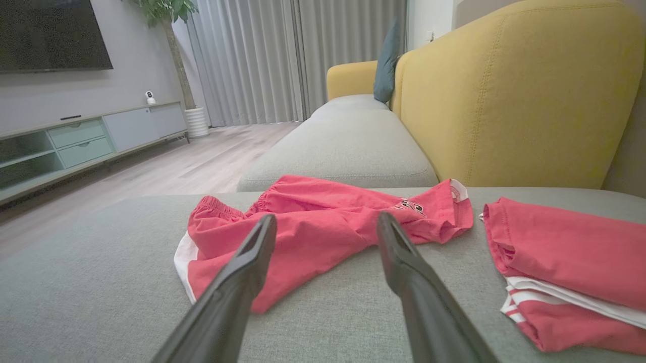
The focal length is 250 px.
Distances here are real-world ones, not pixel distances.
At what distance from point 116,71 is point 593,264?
3.49 meters

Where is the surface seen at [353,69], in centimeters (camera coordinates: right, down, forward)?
(31.2, -139.1, 259.2)

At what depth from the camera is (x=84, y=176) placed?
2.14m

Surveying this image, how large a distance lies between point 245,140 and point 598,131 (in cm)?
287.4

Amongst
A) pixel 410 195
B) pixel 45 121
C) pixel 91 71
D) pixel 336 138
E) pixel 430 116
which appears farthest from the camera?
pixel 91 71

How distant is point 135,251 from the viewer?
1.086 ft

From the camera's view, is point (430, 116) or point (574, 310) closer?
point (574, 310)

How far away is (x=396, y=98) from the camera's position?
160.4 centimetres

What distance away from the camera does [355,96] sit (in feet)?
7.88

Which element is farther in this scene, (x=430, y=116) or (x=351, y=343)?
(x=430, y=116)

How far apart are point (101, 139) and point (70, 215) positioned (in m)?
0.91

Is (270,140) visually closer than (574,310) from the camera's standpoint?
No

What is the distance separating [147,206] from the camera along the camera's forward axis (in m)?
0.49

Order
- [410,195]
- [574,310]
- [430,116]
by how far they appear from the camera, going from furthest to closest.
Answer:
[430,116] > [410,195] > [574,310]

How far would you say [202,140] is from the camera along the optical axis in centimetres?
313.6

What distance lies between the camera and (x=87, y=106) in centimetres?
215.6

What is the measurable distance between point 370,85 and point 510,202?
8.613ft

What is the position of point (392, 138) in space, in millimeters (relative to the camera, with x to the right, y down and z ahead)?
(231, -211, 830)

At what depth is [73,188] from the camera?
6.206 ft

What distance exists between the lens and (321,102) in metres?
3.65

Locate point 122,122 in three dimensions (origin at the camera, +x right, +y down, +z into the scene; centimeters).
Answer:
(-181.1, -71.7, 219.6)

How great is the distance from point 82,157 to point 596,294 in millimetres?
2714

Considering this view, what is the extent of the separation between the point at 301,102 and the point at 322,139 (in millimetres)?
3086
